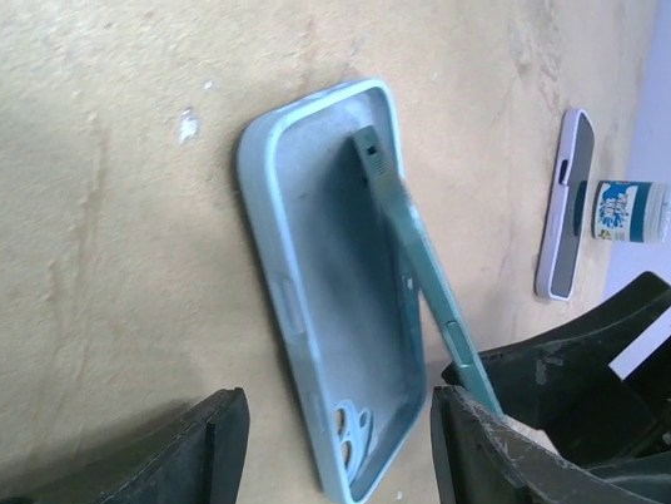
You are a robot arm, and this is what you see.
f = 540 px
[request] How far left or right of the fingertips is the case near (x=331, y=288)?
[reply] From here, 0.2 inches to the left.
[request] How far should I advance the hand so its fingertips are level with the case near (x=331, y=288)?
[reply] About 2.0 inches along the axis.
